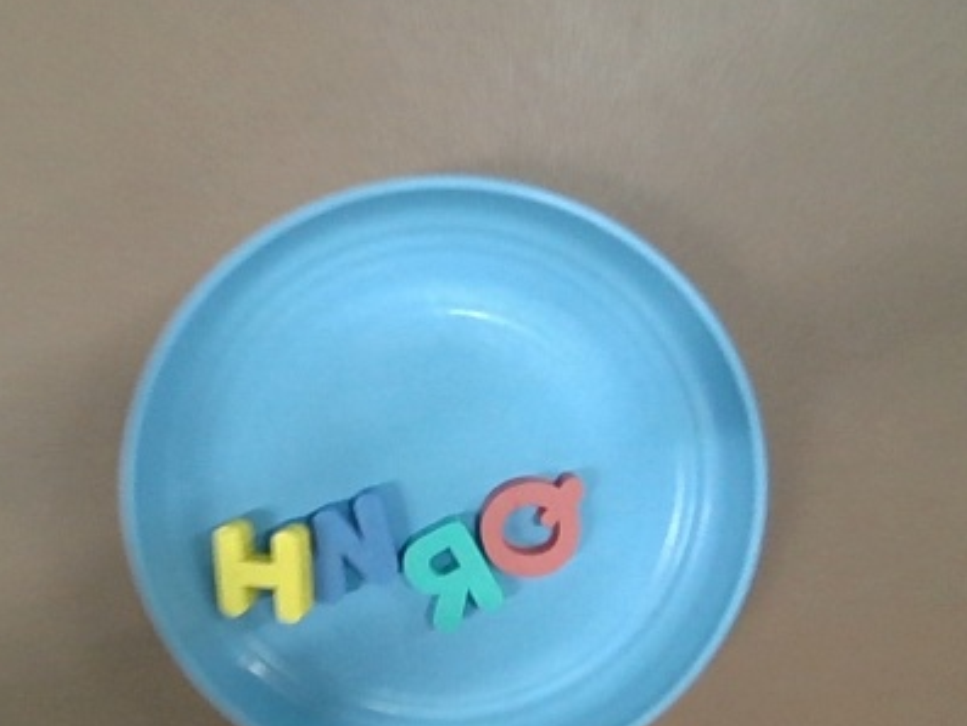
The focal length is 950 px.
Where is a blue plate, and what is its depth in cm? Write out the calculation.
Location: (439, 339)
Endpoints: (123, 484), (766, 484)
Span in the image = 766 − 123 = 643 px
Actual span ≈ 19.8 cm
Distance = focal length × actual span ÷ span in the image = 950 × 19.8 ÷ 643 = 29.3 cm
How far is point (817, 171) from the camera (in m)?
0.292
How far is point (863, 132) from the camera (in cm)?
28.9
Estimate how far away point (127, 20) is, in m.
0.283
